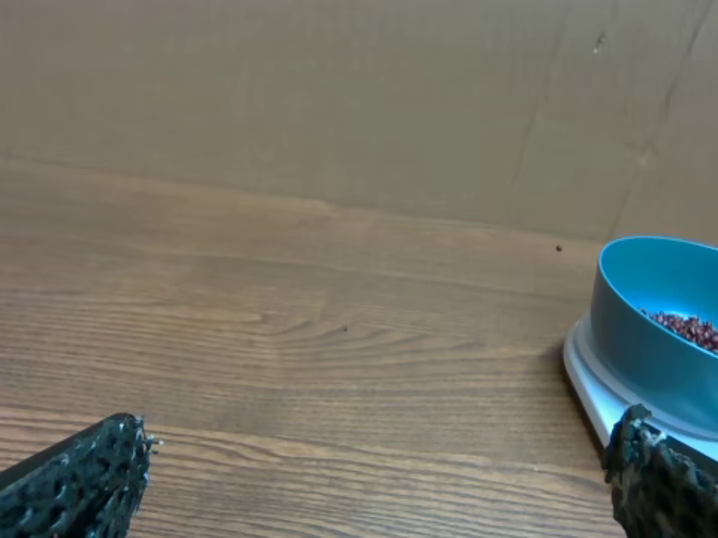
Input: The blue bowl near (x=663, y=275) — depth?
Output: Roughly 0.394 metres
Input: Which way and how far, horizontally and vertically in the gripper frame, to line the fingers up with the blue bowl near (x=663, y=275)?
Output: 0.227 metres to the right, 0.105 metres down
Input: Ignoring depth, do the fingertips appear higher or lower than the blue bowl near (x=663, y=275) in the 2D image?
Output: Lower
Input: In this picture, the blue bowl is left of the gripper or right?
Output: Right
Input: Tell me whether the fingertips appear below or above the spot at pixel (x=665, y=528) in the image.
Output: Above
